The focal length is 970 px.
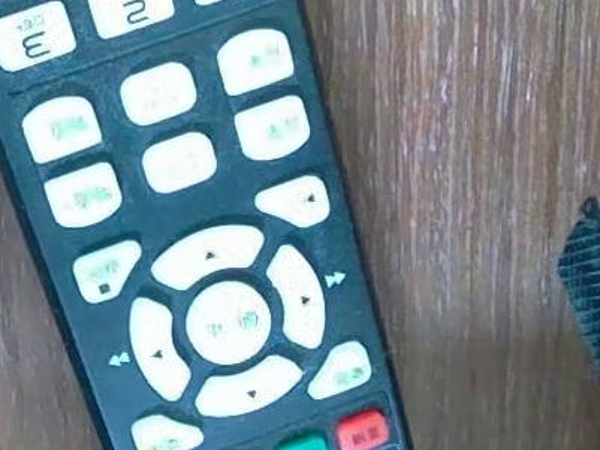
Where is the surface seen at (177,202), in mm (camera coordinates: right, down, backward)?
(-19, -3, -143)

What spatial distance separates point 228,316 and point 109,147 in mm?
33

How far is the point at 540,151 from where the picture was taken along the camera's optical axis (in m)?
0.18

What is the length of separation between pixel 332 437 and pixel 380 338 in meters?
0.02

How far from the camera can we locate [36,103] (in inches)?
5.22

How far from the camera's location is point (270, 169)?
147 mm

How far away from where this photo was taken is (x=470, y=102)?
176 millimetres

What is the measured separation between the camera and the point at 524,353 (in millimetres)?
190

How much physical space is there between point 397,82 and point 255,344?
0.05 m

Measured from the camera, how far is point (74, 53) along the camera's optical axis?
0.13 m

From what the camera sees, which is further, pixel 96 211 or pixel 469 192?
pixel 469 192

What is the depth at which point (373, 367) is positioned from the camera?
161 mm

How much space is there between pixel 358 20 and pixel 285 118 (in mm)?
30

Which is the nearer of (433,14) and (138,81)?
(138,81)

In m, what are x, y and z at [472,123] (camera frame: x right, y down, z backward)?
(0.029, -0.017, -0.177)

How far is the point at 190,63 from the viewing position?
13.9 cm

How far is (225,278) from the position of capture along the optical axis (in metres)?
0.15

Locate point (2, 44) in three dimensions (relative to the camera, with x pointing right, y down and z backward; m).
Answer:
(-0.041, -0.025, -0.128)

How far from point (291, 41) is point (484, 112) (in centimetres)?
4.7

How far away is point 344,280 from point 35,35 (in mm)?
61

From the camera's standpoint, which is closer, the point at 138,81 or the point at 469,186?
the point at 138,81
